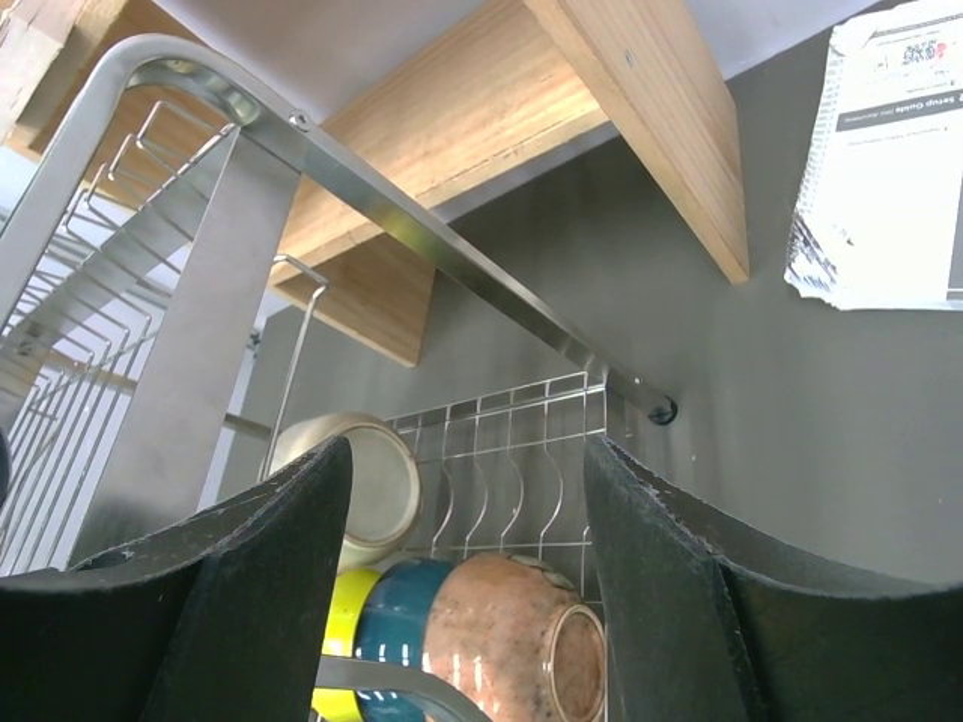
Prompt: From this vantage point, how far off is the lime-yellow bowl at (339, 630)?
Response: 420 mm.

Prompt: Report fingertip-to-speckled pink bowl at (513, 638) range.
Response: 206 mm.

Prompt: Relative to my fingertips, how far to the side is the lime-yellow bowl at (339, 630)?
Response: 98 mm left.

Prompt: Is the cream-white bowl at (385, 482) less than 700 mm away from the gripper tips or not? Write 1 for yes and 0 for no.
Response: 1

